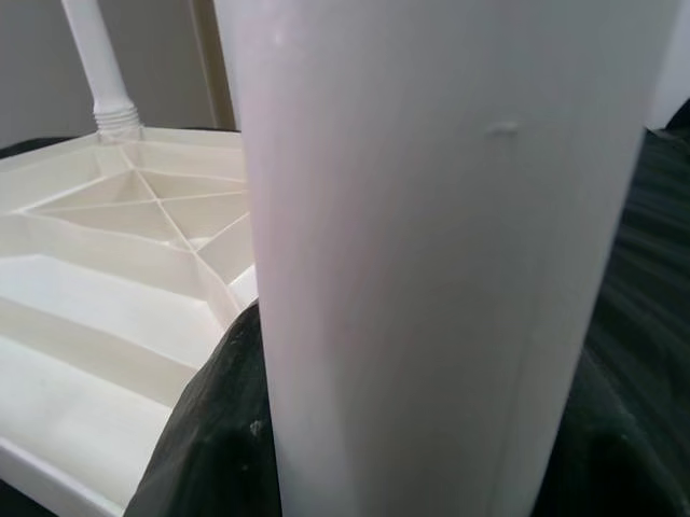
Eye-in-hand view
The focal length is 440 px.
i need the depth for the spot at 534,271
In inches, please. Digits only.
2.1
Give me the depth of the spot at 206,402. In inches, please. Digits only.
2.4
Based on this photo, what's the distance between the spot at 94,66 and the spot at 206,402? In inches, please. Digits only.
18.2
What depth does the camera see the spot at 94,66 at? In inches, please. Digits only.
16.3
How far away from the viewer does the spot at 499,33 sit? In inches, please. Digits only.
1.7
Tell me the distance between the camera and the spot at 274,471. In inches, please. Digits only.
2.4
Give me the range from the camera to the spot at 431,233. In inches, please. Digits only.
2.1
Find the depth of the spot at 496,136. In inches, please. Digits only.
1.9
